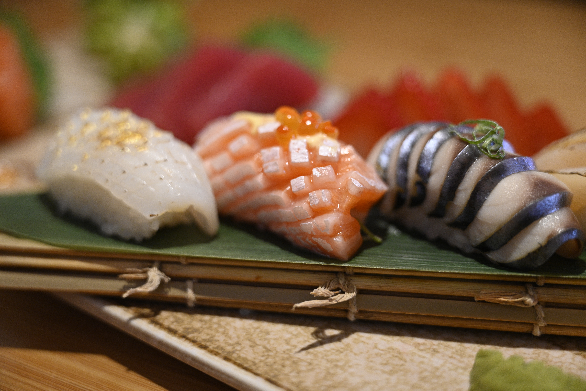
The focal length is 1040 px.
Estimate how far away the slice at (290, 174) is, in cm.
35.6
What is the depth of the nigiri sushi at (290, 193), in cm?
35.6
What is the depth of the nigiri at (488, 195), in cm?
34.6
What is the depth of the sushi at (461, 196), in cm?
34.6
